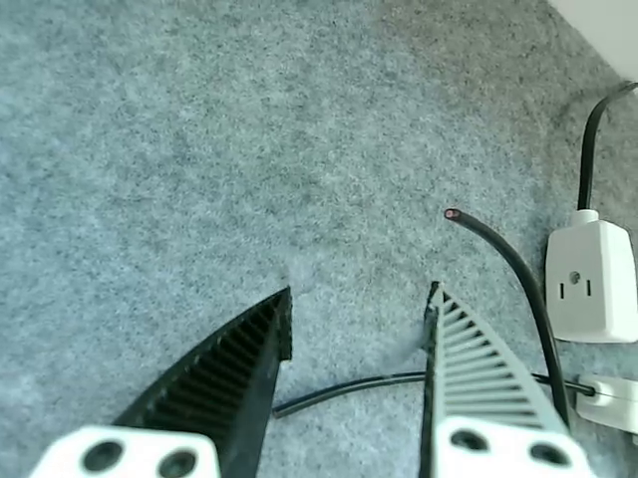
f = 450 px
Question: What's the depth of pixel (x=403, y=145) in this frame?
(A) 0.114 m
(B) 0.042 m
(C) 0.189 m
(D) 0.069 m
Answer: (C) 0.189 m

Question: what depth is pixel (x=102, y=113) at
(A) 0.145 m
(B) 0.075 m
(C) 0.283 m
Answer: (A) 0.145 m

Question: From the viewpoint of this shot, is pixel (x=123, y=257) under 0.08 m away?
(A) Yes
(B) No
Answer: (B) No

